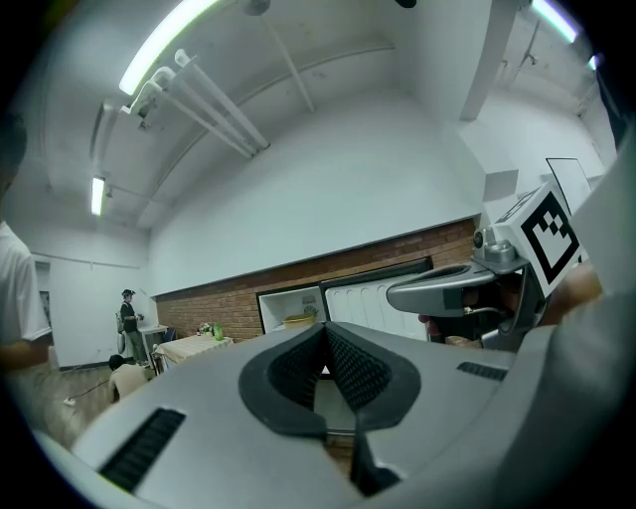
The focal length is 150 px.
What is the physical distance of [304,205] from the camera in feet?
4.076

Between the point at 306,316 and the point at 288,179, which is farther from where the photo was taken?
the point at 288,179

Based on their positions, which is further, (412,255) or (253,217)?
(253,217)

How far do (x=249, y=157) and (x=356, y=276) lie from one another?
6.156 ft

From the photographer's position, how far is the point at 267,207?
1.364m

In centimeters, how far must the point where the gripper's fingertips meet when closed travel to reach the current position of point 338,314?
47.3

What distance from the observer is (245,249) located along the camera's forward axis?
139.2 centimetres

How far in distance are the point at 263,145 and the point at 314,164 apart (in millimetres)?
760

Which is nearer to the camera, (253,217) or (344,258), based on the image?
(344,258)

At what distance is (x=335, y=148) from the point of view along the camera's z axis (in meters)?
1.216

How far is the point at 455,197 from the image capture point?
867 mm

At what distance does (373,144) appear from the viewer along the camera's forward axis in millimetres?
1109

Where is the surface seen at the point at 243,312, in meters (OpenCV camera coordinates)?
(-0.823, 0.655, 1.459)

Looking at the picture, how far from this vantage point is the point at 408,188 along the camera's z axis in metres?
0.990

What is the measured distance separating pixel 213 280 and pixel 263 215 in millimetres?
994

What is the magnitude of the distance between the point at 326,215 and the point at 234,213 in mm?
1069

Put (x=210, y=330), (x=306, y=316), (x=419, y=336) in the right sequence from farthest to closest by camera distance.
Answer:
1. (x=210, y=330)
2. (x=306, y=316)
3. (x=419, y=336)

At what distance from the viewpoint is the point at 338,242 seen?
1.119 meters

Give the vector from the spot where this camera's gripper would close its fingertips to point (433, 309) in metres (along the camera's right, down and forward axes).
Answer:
(0.096, -0.001, 0.004)

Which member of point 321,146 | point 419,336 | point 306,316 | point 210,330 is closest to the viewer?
point 419,336

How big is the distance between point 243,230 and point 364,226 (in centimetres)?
115.8

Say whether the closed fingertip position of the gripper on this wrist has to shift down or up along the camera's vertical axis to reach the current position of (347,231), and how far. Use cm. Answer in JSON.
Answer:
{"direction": "up", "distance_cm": 21.2}

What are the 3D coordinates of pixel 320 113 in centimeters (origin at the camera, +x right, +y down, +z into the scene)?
(0.4, -155.5, 132.9)

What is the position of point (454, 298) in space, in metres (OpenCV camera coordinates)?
(0.114, 0.039, 0.099)

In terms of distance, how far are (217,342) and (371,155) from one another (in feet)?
7.845

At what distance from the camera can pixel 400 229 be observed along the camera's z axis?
987mm

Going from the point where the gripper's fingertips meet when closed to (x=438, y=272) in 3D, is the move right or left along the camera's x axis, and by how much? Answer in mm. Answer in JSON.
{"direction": "right", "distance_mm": 134}
